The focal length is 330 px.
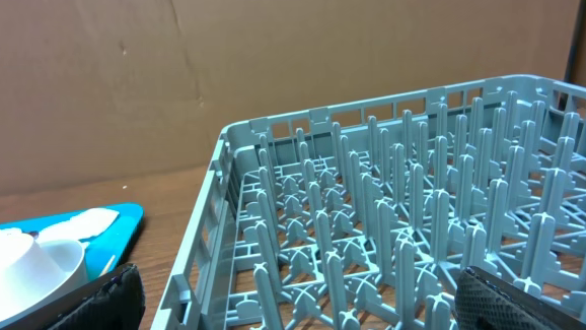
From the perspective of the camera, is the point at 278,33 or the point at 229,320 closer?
the point at 229,320

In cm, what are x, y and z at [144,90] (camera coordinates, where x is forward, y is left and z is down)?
(58.0, 26.1, -13.0)

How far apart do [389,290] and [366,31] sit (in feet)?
1.405

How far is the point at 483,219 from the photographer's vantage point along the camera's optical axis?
1.177ft

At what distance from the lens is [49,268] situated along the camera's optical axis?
334 millimetres

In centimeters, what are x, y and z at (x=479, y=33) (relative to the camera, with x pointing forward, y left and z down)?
(57.0, -32.9, -23.3)

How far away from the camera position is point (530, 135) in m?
0.428

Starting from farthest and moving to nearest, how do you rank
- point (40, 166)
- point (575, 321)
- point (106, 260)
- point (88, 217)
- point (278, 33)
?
point (40, 166) > point (278, 33) > point (88, 217) > point (106, 260) > point (575, 321)

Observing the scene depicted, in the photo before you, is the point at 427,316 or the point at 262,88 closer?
the point at 427,316

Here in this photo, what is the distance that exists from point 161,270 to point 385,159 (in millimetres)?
319

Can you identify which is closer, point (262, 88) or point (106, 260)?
point (106, 260)

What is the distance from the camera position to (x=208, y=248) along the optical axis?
0.302 m

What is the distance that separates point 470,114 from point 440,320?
0.368m

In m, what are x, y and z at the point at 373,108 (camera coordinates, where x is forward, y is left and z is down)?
(0.538, -0.133, -0.094)

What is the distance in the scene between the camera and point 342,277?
24.3cm

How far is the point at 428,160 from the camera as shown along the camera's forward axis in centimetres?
47.4

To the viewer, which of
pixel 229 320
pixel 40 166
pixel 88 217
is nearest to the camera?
pixel 229 320

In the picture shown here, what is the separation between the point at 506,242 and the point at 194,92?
0.514 meters

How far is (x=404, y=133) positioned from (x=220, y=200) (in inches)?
11.26

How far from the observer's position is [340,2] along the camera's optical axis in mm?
534

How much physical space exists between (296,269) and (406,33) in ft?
1.469

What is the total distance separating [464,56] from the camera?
58.7 cm

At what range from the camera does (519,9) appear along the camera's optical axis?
21.90 inches
